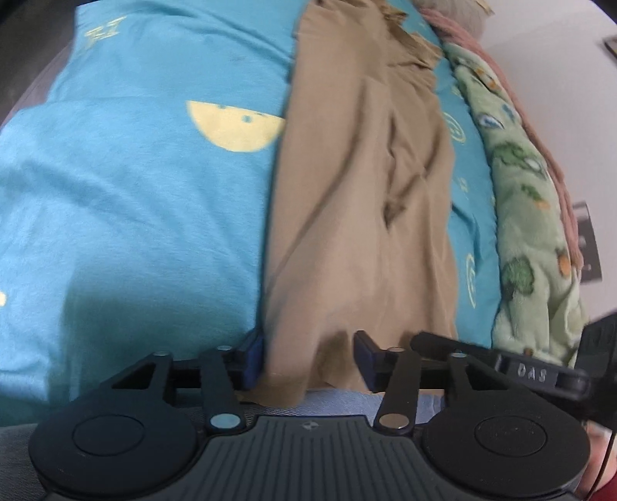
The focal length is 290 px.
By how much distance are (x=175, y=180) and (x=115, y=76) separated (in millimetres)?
103

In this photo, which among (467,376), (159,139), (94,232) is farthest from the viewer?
(159,139)

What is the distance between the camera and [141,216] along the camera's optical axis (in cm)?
12.7

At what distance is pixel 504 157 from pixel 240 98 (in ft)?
2.118

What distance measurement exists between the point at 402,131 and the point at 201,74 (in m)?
0.199

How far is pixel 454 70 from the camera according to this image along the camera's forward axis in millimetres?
628

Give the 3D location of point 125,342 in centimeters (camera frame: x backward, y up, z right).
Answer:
(-11.3, -3.5, -8.9)

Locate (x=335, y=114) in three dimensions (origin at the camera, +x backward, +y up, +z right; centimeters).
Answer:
(-20.2, 12.1, 1.9)

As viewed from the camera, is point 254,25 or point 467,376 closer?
point 467,376

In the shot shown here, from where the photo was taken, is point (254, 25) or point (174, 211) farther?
point (254, 25)

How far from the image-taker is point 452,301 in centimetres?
25.6

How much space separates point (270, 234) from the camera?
6.34 inches

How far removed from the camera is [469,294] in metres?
0.346

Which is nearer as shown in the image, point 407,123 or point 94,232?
point 94,232

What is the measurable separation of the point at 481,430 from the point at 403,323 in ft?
0.524

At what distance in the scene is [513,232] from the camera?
1.506ft

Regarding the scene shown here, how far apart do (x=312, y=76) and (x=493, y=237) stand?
463 mm

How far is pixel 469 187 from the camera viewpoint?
0.473 m

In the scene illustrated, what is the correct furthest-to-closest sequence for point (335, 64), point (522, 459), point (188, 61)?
point (335, 64)
point (188, 61)
point (522, 459)

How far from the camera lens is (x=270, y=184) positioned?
0.173m

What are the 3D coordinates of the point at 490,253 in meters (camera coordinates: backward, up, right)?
(-0.454, 0.029, 0.328)

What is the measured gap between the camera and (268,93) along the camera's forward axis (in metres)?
0.184

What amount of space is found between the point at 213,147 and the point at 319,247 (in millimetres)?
87
